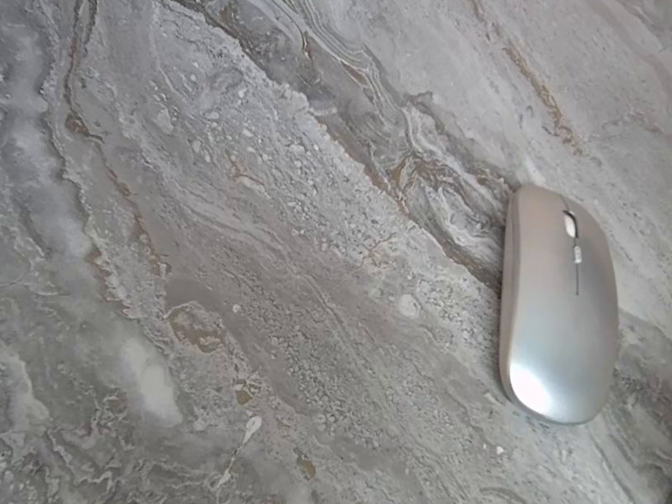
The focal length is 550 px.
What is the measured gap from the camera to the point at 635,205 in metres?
0.32

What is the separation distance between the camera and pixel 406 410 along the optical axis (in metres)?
0.22

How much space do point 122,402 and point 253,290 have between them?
0.207 feet

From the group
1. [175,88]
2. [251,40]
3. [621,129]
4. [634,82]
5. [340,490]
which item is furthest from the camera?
[634,82]

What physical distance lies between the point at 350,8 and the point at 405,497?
0.743ft

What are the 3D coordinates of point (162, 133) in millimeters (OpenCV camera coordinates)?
(-71, -43, 235)

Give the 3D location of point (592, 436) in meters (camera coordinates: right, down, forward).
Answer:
(0.118, 0.080, 0.246)

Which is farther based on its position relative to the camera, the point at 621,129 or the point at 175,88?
the point at 621,129

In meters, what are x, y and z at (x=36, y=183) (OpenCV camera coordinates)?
(-0.110, -0.022, 0.207)

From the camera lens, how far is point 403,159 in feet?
0.90

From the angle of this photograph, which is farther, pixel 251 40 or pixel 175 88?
pixel 251 40

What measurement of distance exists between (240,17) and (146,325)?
14.8 centimetres

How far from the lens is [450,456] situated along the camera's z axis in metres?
0.22

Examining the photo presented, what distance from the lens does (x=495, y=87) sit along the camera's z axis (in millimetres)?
319

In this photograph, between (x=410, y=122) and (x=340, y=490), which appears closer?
(x=340, y=490)

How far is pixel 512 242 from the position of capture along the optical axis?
255 mm

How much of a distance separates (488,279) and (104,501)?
0.18 meters

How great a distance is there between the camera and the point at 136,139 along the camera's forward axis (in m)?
0.23

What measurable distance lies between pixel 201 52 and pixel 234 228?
3.18 inches

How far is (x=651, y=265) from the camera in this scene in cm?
30.7

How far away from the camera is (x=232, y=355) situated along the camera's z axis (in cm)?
20.5

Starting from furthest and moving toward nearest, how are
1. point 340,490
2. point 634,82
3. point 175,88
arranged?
point 634,82 → point 175,88 → point 340,490

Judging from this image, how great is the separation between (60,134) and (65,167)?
13mm
